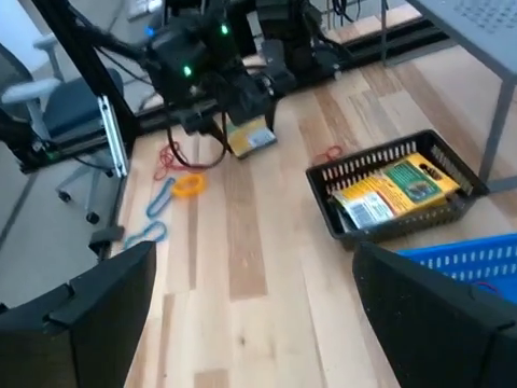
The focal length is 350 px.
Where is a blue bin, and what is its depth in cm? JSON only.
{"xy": [509, 263], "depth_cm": 31.5}
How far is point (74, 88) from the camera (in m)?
1.835
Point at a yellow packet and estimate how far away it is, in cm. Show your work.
Pixel: (409, 186)
Edges: (350, 217), (441, 171)
Span in the image = sqrt((441 - 350)^2 + (217 - 171)^2) = 102 px
Actual span ≈ 11.7 cm
Depth = focal length * actual span / span in the image = 350 * 11.7 / 102 = 40.1 cm
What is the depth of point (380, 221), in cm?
36.0
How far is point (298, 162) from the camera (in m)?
0.524
